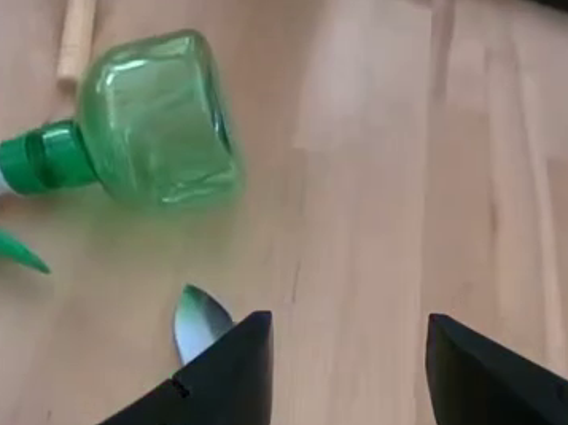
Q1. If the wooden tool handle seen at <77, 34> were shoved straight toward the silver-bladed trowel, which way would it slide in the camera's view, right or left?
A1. right

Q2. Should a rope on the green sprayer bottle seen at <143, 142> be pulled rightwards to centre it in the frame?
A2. yes

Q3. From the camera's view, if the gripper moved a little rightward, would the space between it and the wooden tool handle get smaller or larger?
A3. larger

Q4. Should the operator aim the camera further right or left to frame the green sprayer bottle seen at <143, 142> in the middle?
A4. left

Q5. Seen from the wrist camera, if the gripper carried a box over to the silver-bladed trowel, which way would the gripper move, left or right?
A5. left

